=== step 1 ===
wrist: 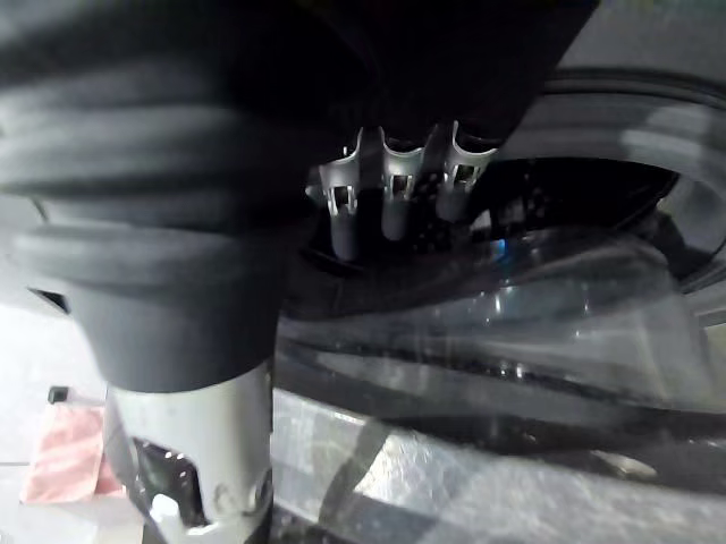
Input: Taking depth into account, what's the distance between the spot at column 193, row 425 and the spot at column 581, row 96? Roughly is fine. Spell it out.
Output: one hundred fifty-two millimetres
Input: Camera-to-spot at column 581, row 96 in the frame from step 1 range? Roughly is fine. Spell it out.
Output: one hundred eighteen millimetres
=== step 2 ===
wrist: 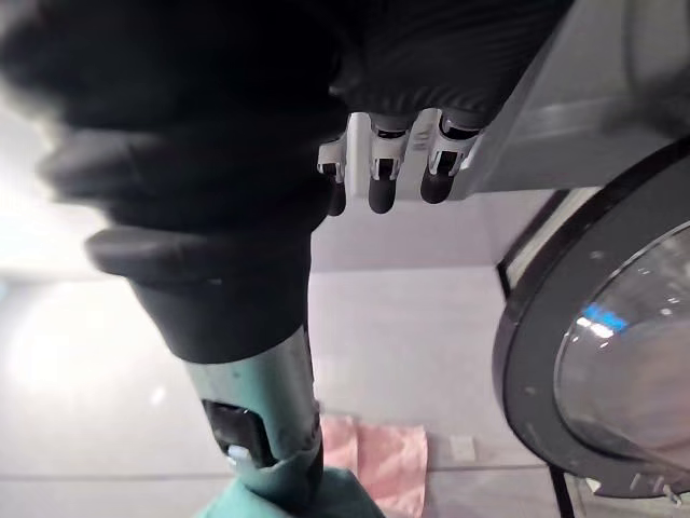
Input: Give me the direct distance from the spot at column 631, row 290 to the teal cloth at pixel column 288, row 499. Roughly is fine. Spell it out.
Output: three hundred sixty-nine millimetres
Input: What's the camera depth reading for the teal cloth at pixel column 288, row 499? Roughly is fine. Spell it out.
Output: one hundred fifty-four millimetres
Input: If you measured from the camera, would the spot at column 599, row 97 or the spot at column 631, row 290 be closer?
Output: the spot at column 599, row 97
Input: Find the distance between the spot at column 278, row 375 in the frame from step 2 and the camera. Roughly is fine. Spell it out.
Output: eighty-seven millimetres
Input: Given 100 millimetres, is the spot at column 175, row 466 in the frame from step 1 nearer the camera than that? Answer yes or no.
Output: yes
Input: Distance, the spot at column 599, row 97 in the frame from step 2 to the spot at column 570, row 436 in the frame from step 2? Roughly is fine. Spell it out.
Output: three hundred seventy-seven millimetres
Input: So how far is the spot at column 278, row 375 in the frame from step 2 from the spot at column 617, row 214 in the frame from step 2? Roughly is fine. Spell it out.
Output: three hundred twenty-eight millimetres
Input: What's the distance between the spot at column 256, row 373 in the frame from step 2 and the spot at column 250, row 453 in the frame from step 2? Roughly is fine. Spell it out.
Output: thirty-three millimetres
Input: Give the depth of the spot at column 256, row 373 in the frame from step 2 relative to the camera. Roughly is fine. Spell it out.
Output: eighty-five millimetres
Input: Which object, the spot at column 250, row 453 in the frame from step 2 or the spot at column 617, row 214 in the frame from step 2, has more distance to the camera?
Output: the spot at column 617, row 214 in the frame from step 2
